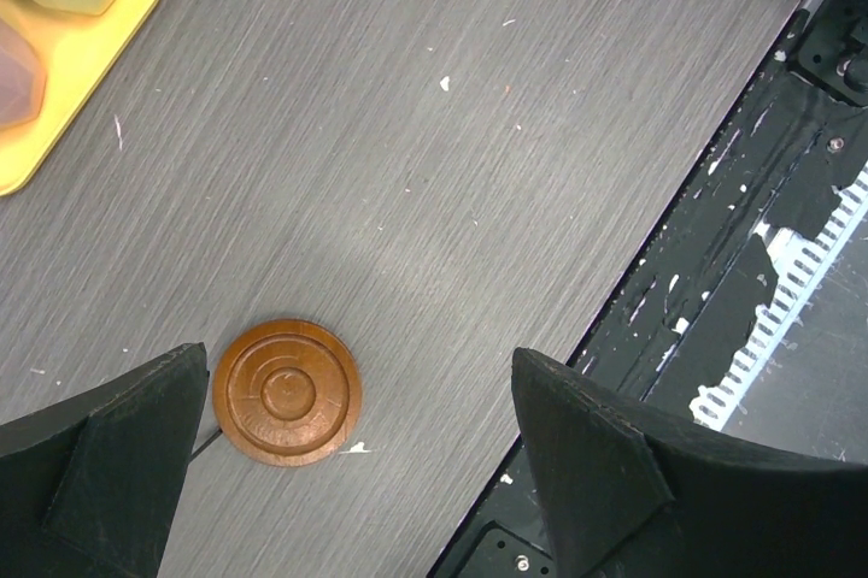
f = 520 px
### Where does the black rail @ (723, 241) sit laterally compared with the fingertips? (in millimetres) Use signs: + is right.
276

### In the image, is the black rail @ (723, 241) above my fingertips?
yes

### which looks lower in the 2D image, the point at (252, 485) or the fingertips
the point at (252, 485)

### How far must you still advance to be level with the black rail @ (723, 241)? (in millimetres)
201

